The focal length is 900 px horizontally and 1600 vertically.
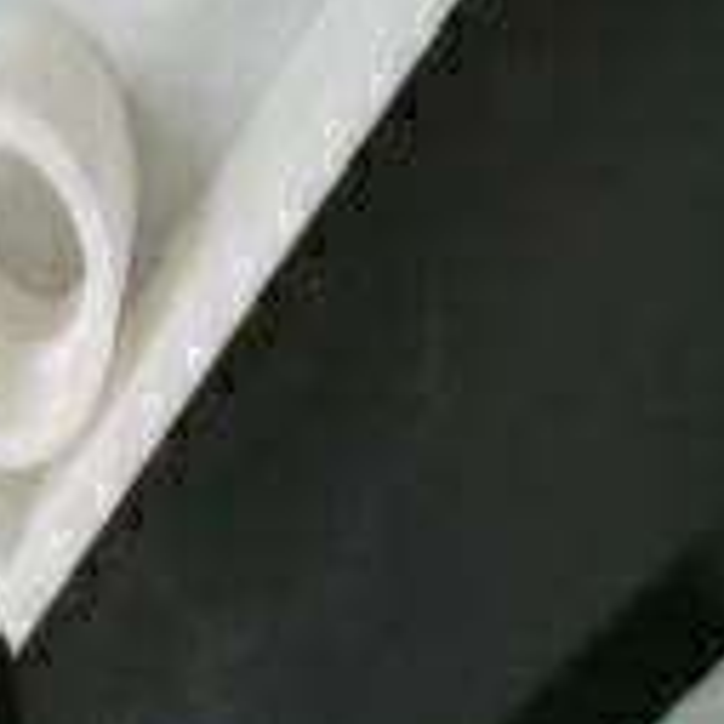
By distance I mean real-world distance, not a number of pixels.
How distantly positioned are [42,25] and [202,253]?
0.033 meters

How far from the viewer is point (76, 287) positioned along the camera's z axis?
15.1 cm

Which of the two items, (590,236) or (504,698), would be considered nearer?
(590,236)

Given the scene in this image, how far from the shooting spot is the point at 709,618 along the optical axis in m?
0.190

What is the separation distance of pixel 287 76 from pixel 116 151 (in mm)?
29

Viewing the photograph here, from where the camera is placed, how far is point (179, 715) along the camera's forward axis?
7.17 inches

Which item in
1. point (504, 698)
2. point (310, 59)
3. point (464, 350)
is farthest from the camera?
point (504, 698)

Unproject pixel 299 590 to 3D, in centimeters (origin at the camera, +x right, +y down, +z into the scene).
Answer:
(-1.2, 2.5, 17.7)

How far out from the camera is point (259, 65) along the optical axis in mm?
148

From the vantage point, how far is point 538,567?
182 millimetres

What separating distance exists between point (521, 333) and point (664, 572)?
0.145 feet

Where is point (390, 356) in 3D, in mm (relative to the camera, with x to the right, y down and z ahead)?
(5, -1, 167)

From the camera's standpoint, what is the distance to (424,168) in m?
0.158

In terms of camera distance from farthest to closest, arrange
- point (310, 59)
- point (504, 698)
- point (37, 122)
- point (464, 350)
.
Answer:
point (504, 698) > point (464, 350) > point (310, 59) > point (37, 122)

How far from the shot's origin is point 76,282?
152 mm

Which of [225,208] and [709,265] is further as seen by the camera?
[709,265]

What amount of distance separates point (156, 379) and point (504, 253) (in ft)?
0.216

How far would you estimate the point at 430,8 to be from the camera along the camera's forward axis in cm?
12.1

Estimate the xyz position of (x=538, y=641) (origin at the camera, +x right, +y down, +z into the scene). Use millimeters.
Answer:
(36, 32, 186)

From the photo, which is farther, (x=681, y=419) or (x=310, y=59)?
(x=681, y=419)

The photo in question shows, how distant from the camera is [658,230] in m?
0.166

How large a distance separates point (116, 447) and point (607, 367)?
91 millimetres
